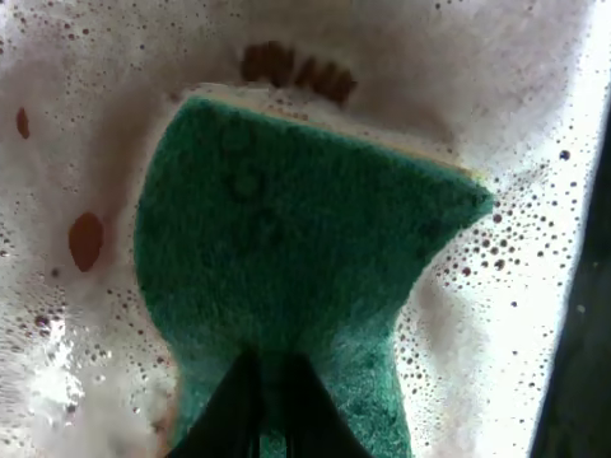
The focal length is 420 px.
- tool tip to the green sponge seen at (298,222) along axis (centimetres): 1.1
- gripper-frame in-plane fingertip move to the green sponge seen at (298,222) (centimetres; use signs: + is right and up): 0.7, 3.4
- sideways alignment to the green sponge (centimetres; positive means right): 0.7
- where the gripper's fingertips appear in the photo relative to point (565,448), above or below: above
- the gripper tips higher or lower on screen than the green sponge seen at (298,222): lower
